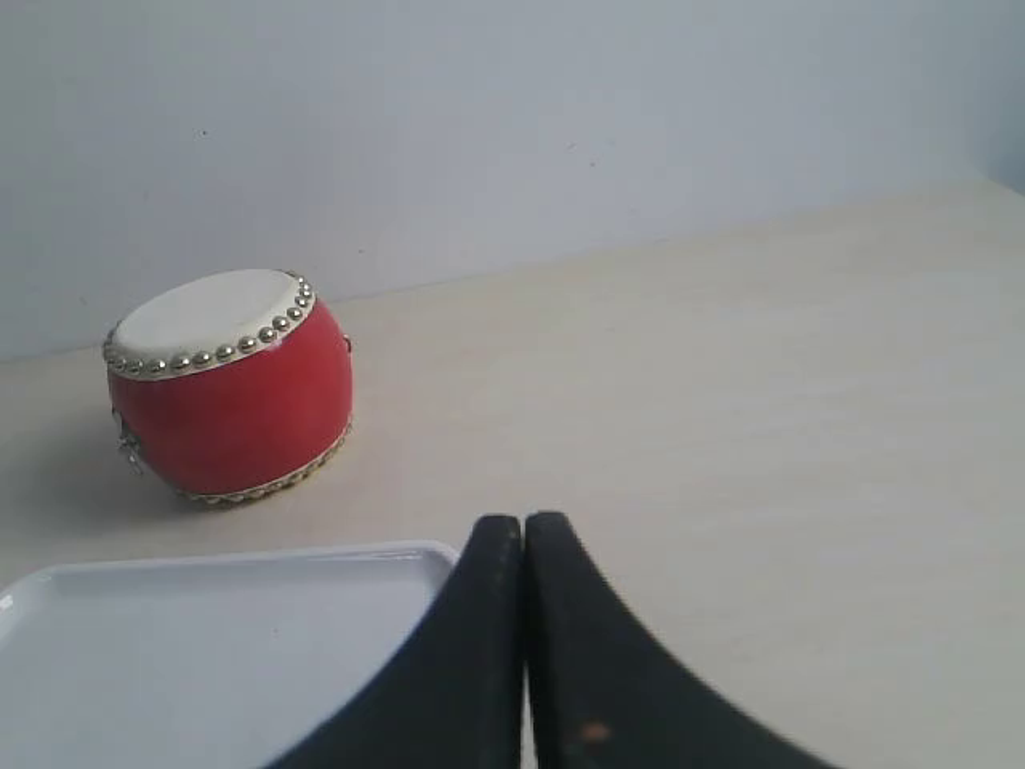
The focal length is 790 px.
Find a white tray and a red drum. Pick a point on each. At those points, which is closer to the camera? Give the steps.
White tray: at (192, 657), depth ≈ 36.4 cm
Red drum: at (231, 386), depth ≈ 42.4 cm
Comparison: 36.4 < 42.4
Closer to the camera: white tray
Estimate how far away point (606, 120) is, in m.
0.641
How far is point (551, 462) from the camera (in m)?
0.447
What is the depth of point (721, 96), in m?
0.636
